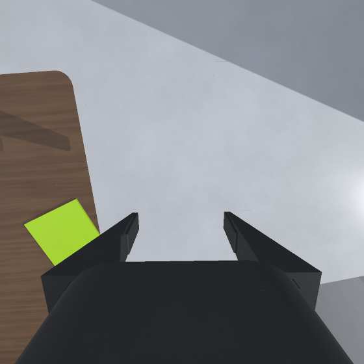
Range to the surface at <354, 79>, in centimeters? 22.7 cm
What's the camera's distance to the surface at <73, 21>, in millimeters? 212 mm
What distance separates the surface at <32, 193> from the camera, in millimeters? 258 mm
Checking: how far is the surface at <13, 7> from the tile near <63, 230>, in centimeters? 24.2 cm
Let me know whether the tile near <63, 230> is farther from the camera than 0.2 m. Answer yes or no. Yes
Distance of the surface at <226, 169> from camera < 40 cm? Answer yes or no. Yes
